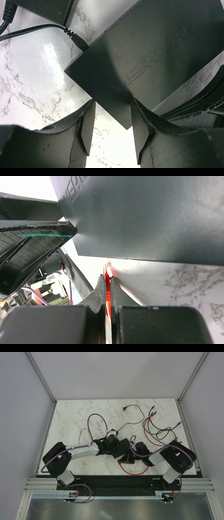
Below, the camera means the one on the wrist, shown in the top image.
What's the camera's distance to the small black box seen at (45, 8)? Report lengths in cm. Just the number.

9.8

What is the Euclidean distance from the gripper fingertips to the switch seen at (157, 42)? Report lengths in cm. Just the number.

7.6

Operator check: the small black box seen at (45, 8) left or right of TCP?

left

